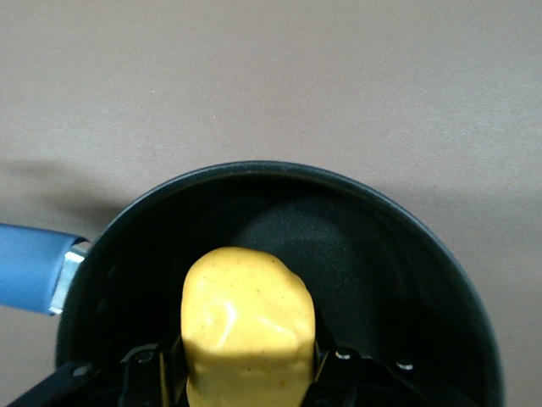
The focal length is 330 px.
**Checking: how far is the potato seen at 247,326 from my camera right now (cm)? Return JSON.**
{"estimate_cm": 12.6}

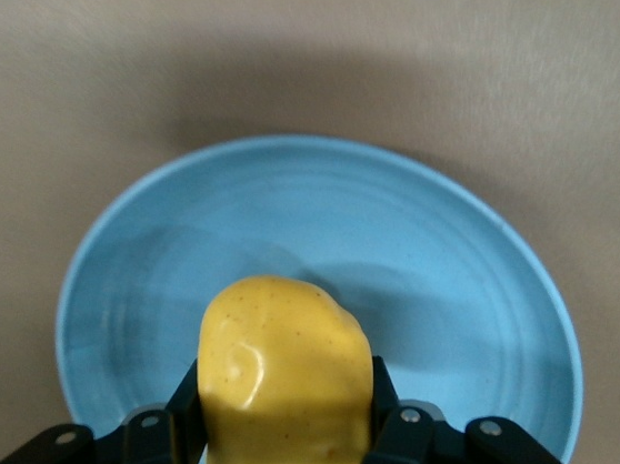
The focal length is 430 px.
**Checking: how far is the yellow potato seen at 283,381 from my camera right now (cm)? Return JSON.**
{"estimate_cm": 12.8}

